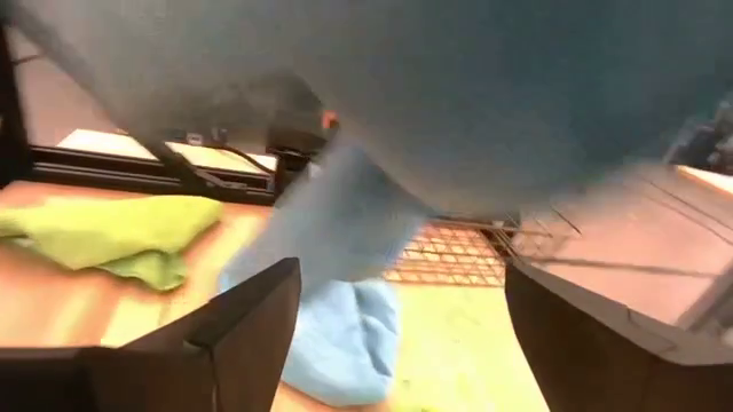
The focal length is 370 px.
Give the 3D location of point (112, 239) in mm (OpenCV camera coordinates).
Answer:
(-264, 32, 383)

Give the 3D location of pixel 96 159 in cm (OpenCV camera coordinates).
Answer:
(-38.9, -7.1, 53.1)

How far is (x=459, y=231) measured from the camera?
0.67m

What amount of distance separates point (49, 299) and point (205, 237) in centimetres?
16.8

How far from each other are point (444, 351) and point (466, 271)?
0.17 m

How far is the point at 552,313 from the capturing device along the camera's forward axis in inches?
3.22

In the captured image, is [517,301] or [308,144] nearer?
[517,301]

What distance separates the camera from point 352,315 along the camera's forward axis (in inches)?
15.82

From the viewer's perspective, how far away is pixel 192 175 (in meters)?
0.53

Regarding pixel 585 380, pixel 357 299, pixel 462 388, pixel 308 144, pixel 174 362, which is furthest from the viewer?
pixel 308 144

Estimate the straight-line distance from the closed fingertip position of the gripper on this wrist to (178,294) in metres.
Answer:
0.36

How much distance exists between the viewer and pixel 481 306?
506 millimetres

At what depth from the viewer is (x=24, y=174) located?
482 millimetres

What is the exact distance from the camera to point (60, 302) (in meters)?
0.35

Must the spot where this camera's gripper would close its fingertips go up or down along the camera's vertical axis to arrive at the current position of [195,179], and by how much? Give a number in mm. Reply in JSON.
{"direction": "up", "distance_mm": 61}

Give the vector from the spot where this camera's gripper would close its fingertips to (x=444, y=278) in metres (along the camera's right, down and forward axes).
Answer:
(0.103, 0.082, 0.426)

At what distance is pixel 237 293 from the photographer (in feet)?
0.26

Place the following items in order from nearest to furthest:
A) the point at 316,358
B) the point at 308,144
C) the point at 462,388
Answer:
the point at 316,358 → the point at 462,388 → the point at 308,144

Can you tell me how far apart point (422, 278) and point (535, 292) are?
0.45 meters

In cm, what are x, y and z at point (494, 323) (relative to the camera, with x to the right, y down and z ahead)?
(16.6, 14.9, 48.0)

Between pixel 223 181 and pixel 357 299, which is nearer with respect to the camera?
pixel 357 299

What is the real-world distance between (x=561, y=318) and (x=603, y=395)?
16mm

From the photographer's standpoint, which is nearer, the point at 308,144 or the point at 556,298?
the point at 556,298

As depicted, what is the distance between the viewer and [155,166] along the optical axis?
0.55m

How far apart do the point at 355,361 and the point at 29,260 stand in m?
0.35

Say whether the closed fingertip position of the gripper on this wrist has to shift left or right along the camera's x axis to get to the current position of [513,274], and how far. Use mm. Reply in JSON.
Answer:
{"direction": "right", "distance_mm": 29}

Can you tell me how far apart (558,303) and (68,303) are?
1.410 ft
